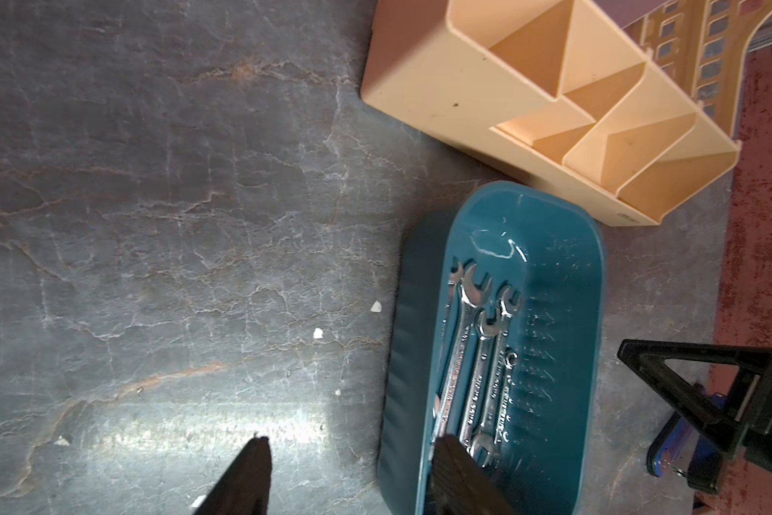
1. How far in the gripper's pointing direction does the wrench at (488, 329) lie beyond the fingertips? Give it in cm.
17.1
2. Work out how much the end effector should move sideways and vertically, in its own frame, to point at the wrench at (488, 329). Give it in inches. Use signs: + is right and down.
(+4.7, +3.5)
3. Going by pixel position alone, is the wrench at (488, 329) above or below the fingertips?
above
